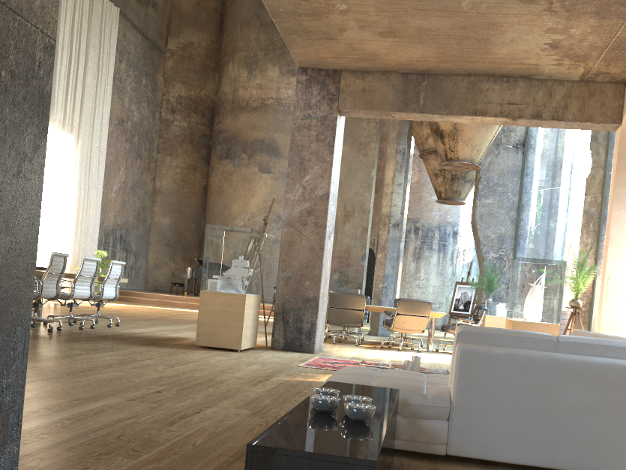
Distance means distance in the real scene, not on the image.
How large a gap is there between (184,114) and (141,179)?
3.21m

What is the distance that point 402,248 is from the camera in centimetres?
1964

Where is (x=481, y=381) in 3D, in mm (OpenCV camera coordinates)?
(866, 750, 3303)

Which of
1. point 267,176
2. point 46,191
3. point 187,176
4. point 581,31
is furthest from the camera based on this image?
point 187,176

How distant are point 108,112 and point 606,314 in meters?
16.2

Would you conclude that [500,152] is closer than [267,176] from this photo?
Yes

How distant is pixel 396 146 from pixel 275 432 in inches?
531

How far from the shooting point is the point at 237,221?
23.3m

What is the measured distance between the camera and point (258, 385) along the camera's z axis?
5435 mm

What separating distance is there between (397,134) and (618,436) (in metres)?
12.4

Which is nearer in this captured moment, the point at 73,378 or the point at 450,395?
the point at 450,395

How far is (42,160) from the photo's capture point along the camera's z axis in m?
2.47

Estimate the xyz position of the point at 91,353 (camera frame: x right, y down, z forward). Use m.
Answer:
(-2.23, 1.19, 6.59)

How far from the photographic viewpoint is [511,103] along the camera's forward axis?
8.74 metres

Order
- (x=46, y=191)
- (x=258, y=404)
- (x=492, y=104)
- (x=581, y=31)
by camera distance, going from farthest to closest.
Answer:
1. (x=46, y=191)
2. (x=492, y=104)
3. (x=581, y=31)
4. (x=258, y=404)

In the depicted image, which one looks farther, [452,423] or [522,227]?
[522,227]

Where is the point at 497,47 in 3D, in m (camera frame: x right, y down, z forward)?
(2.14, -2.15, 7.86)

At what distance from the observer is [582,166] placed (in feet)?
53.2

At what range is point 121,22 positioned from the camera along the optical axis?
21133mm

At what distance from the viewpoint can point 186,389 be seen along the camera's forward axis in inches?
193

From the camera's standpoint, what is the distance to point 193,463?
287 cm

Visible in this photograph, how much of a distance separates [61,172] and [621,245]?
1433 centimetres

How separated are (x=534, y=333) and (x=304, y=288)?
5.66m
